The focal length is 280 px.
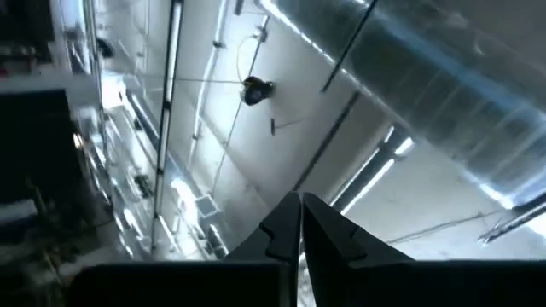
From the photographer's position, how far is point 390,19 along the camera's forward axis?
0.755 meters

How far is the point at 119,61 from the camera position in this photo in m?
2.218

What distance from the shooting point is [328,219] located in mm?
79

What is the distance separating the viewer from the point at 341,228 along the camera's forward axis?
2.88 inches

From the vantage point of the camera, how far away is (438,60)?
0.709m

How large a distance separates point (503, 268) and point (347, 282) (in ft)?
0.094

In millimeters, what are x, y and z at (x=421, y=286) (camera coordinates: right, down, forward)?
(19, 17, 35)

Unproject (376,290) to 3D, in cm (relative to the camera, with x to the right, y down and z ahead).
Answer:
(1.6, 2.2, 4.5)

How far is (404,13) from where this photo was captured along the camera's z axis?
0.727 metres

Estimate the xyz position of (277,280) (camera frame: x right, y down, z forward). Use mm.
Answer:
(0, 15, 34)

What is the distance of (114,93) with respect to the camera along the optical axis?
2.336m

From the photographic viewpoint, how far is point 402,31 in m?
0.744

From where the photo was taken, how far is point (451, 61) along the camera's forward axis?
691 millimetres
